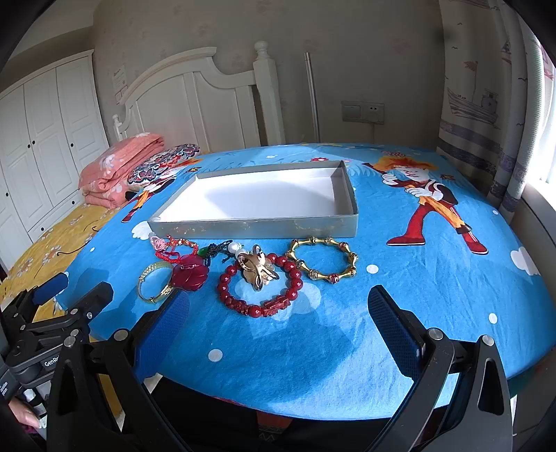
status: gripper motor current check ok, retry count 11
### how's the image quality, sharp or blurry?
Sharp and well lit.

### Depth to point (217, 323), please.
about 177 mm

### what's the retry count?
11 retries

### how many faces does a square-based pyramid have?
A square-based pyramid has five faces.

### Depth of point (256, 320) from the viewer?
about 177 mm

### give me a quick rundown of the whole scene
A blue cartoon-print surface holds a shallow white tray with several bracelets and beaded pieces laid out in front of it. Black gripper parts show along the bottom and left edges. Behind are a white headboard, white wardrobe doors, folded pink fabric and a curtain by a window.

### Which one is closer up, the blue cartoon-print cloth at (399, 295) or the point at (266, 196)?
the blue cartoon-print cloth

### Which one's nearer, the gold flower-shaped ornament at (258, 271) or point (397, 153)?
the gold flower-shaped ornament at (258, 271)

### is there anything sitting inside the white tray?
No, the tray looks empty.

